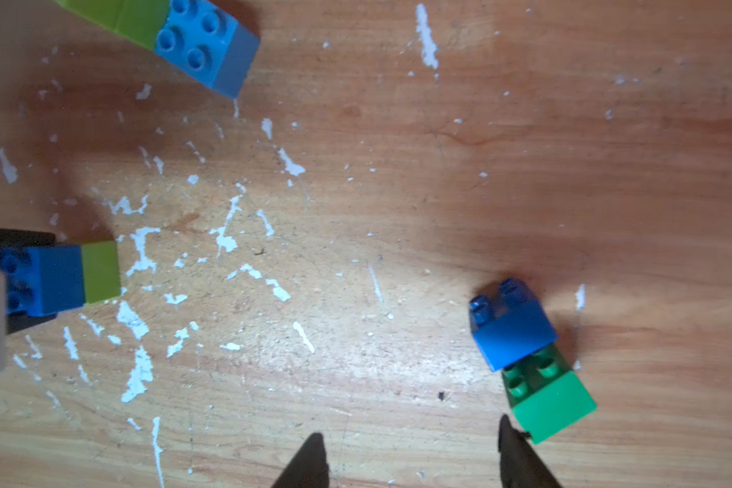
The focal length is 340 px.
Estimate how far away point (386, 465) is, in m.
0.199
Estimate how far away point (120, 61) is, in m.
0.186
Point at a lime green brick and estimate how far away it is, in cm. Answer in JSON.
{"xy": [100, 262], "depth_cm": 19.4}
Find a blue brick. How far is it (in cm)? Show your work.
Pixel: (514, 330)
Opposite edges: (475, 340), (540, 305)
Size in pixels = √((540 − 475)² + (340 − 305)²) = 74 px
Actual size ≈ 3.1 cm
Distance = focal length × actual size ÷ size in pixels = 340 × 3.1 ÷ 74 = 14.2 cm
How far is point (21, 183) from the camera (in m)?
0.204
